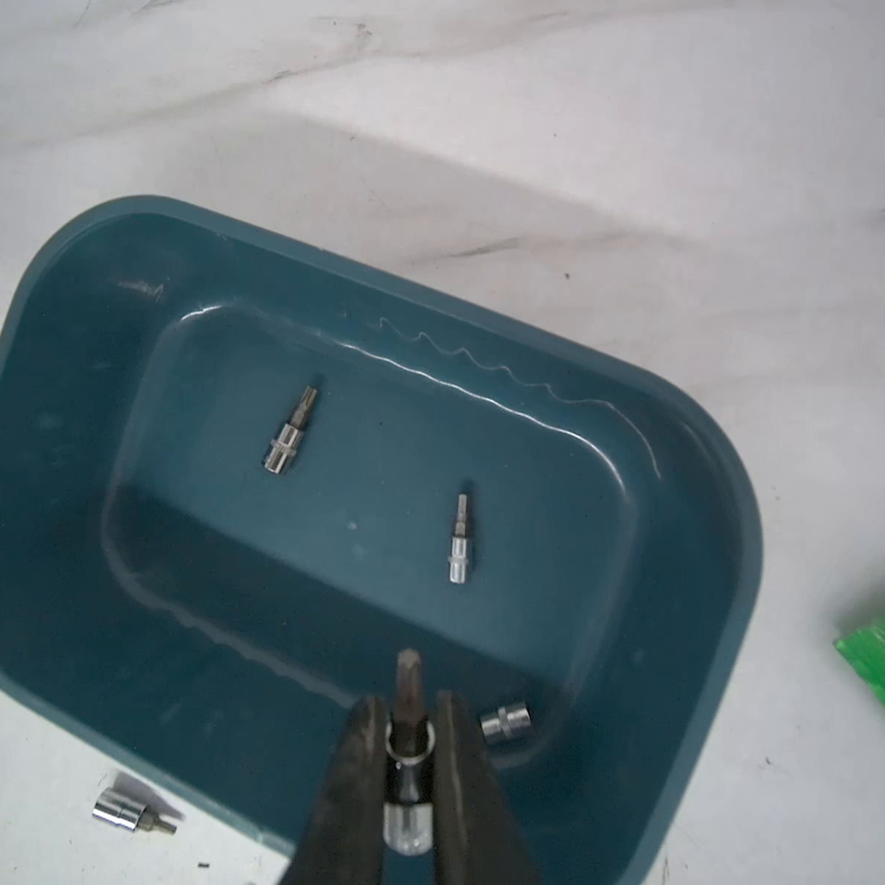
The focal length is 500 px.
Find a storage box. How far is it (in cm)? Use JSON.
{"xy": [29, 458], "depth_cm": 18.9}
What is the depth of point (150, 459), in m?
0.229
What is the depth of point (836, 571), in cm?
18.8
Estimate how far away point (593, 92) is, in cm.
20.4
